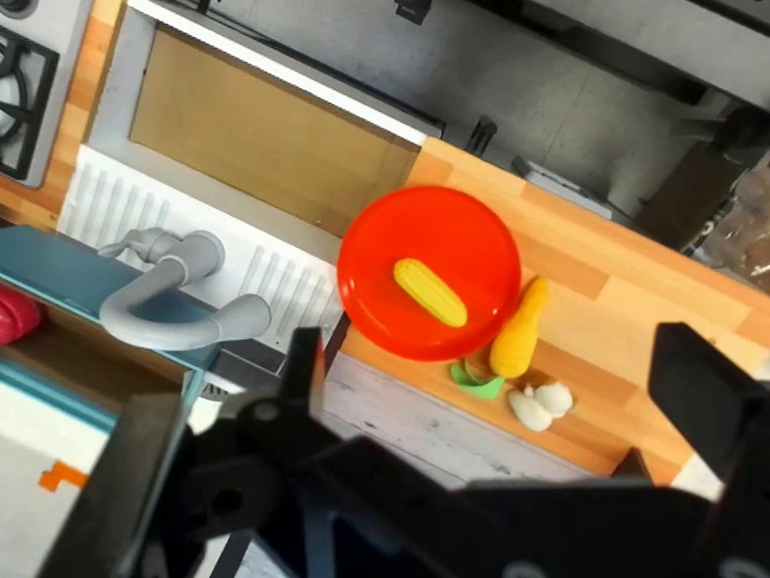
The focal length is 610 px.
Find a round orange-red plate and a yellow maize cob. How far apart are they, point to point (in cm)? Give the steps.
Round orange-red plate: pixel (428, 216), depth ≈ 61.1 cm
Yellow maize cob: pixel (430, 292), depth ≈ 62.0 cm
Offset across the image ≈ 7.6 cm
Depth offset = 62.0 - 61.1 = 0.9 cm
Straight-line distance = √(offset across the image² + depth offset²) = √(7.6² + 0.9²) = 7.7 cm
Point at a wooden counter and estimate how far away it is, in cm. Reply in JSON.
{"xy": [627, 347], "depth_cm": 63.4}
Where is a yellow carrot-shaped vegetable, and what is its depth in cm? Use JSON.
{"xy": [520, 337], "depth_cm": 61.1}
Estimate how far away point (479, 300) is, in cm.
62.8
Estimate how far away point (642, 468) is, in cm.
65.3
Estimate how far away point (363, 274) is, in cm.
63.3
